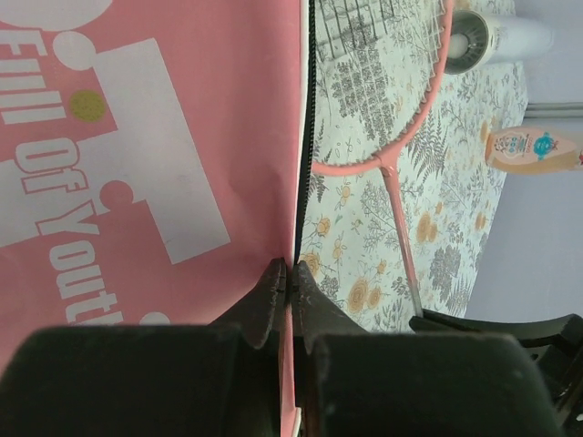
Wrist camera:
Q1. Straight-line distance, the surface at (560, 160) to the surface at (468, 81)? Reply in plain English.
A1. They're about 8.6 inches apart.

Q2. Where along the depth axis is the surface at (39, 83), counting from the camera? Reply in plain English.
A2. Maybe 4.7 inches.

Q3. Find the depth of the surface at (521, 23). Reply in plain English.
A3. About 18.9 inches from the camera.

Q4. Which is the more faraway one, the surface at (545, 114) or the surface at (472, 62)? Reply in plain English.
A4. Looks like the surface at (545, 114).

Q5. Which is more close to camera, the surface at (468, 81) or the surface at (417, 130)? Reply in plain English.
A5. the surface at (417, 130)

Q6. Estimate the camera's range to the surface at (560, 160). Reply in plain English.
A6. 23.1 inches from the camera.

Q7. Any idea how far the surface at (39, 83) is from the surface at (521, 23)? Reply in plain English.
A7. Approximately 22.9 inches.

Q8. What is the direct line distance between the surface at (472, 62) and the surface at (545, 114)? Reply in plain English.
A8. About 24.8 inches, straight-line.

